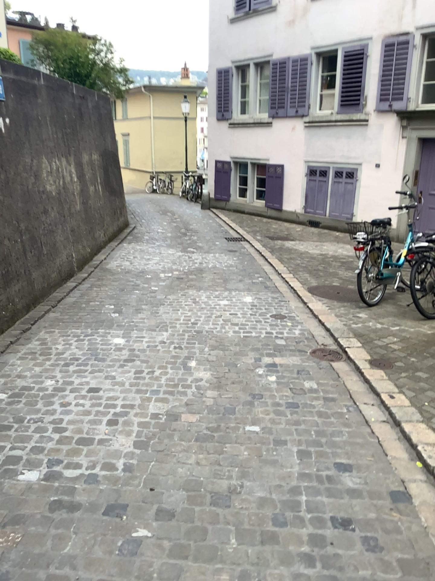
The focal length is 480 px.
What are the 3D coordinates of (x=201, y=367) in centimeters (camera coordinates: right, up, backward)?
(-11, -63, -362)

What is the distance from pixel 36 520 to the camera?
203cm

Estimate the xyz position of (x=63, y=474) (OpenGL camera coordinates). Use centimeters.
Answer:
(-75, -93, -232)

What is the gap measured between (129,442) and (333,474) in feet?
3.60

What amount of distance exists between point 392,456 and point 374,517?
56 cm

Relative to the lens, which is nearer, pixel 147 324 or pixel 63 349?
pixel 63 349

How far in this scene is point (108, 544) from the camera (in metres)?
1.90

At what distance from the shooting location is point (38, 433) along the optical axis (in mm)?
2660

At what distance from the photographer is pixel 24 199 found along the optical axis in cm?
475

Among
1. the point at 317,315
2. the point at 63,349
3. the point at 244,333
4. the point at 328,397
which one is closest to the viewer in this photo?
the point at 328,397

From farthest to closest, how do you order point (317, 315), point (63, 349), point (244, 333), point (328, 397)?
point (317, 315)
point (244, 333)
point (63, 349)
point (328, 397)

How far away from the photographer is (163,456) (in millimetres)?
2516

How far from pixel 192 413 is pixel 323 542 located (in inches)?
46.5

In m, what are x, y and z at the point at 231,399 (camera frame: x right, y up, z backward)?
(0.10, -0.76, -3.16)

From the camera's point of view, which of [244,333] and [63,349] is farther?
[244,333]

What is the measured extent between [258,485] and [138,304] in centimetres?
290

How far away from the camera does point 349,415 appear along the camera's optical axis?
3.04m

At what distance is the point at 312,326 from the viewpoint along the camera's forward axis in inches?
181

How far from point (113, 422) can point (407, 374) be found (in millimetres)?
2152

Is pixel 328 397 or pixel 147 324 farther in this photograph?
pixel 147 324

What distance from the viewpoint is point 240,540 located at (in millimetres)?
1970

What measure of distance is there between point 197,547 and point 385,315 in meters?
3.53

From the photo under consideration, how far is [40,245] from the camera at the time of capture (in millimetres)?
4898
